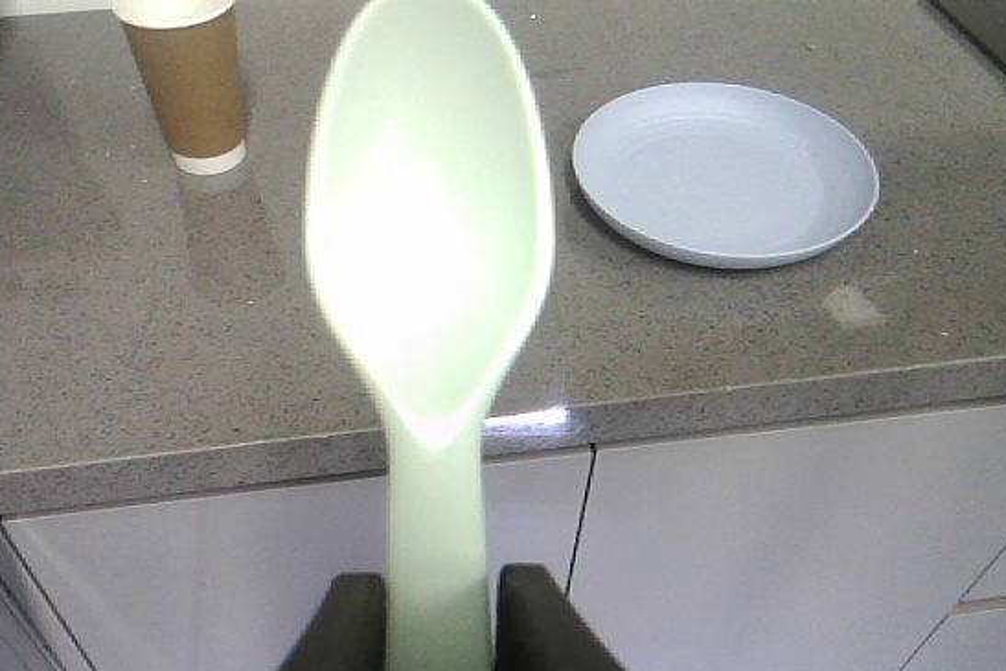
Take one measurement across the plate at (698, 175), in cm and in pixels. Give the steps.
Actual span ≈ 22.0 cm
Edge pixels: (576, 175), (876, 175)
Span in the image = 876 − 576 = 300 px
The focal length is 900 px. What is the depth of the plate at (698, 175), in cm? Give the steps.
Distance from the camera = focal length × actual span ÷ span in the image = 900 × 22.0 ÷ 300 = 66.0 cm
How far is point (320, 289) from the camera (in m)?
0.14
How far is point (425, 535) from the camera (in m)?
0.12
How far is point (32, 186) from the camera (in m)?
0.73
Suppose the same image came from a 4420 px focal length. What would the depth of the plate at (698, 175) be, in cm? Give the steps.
Distance from the camera = focal length × actual span ÷ span in the image = 4420 × 22.0 ÷ 300 = 324.1 cm
